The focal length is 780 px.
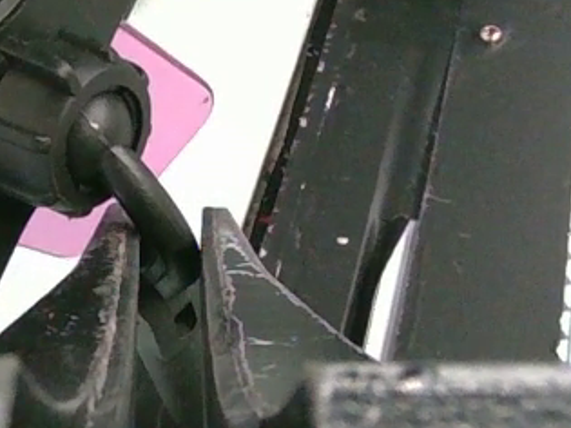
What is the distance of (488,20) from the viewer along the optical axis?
383 millimetres

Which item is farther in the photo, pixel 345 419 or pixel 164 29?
pixel 164 29

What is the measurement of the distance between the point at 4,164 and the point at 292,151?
0.789ft

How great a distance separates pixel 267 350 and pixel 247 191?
10.31 inches

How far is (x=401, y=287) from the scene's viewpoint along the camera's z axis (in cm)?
32.1

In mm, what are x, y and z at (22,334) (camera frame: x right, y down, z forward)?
(-30, 14, 87)

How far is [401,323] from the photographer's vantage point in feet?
1.029

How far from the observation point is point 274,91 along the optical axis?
369mm

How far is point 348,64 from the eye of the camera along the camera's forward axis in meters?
0.374

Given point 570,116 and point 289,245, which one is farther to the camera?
point 570,116

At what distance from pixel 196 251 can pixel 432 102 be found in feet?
0.847

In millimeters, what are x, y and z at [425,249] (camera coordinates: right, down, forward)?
(55, 13, 327)

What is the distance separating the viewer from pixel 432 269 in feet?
1.060

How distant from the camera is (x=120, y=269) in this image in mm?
109

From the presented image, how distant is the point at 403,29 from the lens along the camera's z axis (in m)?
0.384

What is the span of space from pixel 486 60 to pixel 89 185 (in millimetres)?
286

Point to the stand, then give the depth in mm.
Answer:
[15, 111], 115 mm

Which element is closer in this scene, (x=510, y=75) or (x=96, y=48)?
(x=96, y=48)
